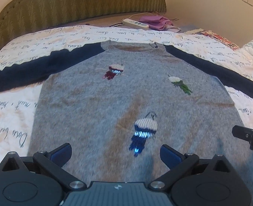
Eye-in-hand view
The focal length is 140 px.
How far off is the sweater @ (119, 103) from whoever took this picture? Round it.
22 centimetres
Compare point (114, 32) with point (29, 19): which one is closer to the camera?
point (114, 32)
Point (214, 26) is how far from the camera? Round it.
132 centimetres
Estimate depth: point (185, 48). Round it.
44 centimetres
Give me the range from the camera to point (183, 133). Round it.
19 centimetres
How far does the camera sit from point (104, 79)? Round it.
26 centimetres
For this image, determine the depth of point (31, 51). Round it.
37 centimetres
